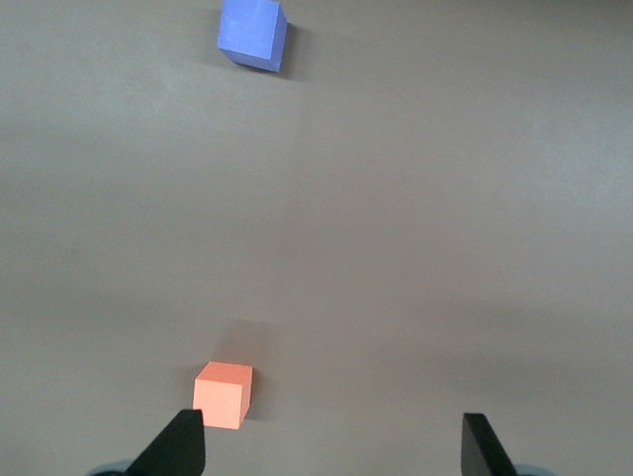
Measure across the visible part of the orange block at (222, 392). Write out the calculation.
Real span: about 8.3 cm
Opposite edges: (218, 427), (226, 363)
Span in the image = sqrt((226 - 218)^2 + (427 - 363)^2) = 64 px
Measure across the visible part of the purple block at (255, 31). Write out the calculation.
Real span: about 7.2 cm
Opposite edges: (220, 23), (284, 39)
Span in the image = sqrt((284 - 220)^2 + (39 - 23)^2) = 66 px
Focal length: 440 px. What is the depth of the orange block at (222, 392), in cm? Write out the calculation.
Distance from the camera = focal length * real span / span in the image = 440 * 8.3 / 64 = 57.1 cm
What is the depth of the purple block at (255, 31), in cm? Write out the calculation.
Distance from the camera = focal length * real span / span in the image = 440 * 7.2 / 66 = 48.0 cm
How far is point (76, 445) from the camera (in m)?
0.626
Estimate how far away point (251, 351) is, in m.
0.608
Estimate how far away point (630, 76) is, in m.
0.556
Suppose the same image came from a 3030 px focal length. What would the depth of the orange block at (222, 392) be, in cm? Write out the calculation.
Distance from the camera = focal length * real span / span in the image = 3030 * 8.3 / 64 = 393.0 cm
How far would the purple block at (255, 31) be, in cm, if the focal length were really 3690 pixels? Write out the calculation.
Distance from the camera = focal length * real span / span in the image = 3690 * 7.2 / 66 = 402.5 cm
